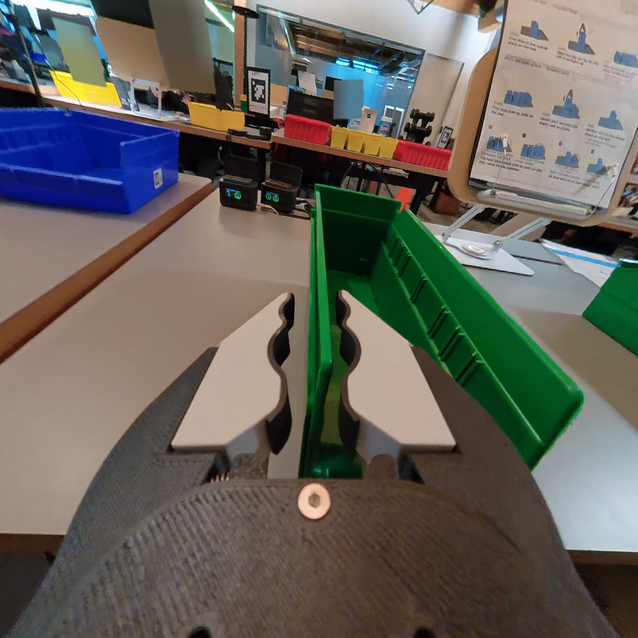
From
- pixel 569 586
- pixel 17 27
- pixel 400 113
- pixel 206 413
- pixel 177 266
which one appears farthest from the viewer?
pixel 400 113

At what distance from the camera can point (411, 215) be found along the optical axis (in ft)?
0.93

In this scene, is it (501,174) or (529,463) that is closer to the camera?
(529,463)

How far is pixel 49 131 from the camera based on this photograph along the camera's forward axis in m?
0.50

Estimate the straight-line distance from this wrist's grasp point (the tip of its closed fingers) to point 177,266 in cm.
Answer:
28.5

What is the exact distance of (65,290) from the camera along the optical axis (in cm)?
28.3

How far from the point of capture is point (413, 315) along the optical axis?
0.22m

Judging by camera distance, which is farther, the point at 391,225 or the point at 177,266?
the point at 177,266

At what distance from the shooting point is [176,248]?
1.307ft

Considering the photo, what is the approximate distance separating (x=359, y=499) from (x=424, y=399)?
35 mm

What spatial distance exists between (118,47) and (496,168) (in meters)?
1.94

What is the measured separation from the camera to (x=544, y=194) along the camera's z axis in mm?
479

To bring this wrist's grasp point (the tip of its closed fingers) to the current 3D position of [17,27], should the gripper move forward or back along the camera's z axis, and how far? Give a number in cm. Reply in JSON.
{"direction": "forward", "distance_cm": 107.3}

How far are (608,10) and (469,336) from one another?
0.73 m

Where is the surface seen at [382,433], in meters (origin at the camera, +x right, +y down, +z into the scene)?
(0.016, 0.028, 0.066)

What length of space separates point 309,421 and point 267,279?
0.29m

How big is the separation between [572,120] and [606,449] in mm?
535

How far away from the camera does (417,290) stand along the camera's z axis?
0.748 feet

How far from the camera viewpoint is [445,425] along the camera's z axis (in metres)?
0.07

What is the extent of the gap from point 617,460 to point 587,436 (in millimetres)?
24

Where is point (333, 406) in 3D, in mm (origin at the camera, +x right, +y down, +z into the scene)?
(11, 65, 199)

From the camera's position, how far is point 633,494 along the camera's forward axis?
215 mm

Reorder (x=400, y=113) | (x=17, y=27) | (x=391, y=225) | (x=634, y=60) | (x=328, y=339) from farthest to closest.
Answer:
(x=400, y=113), (x=17, y=27), (x=634, y=60), (x=391, y=225), (x=328, y=339)

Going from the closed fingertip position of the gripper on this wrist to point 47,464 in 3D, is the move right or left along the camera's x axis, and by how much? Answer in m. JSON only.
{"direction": "left", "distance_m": 0.164}

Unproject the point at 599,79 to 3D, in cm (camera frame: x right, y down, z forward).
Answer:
(47.6, -40.6, 45.4)

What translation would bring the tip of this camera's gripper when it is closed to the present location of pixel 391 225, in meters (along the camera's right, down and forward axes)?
(0.087, -0.097, 0.166)

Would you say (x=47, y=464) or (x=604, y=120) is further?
(x=604, y=120)
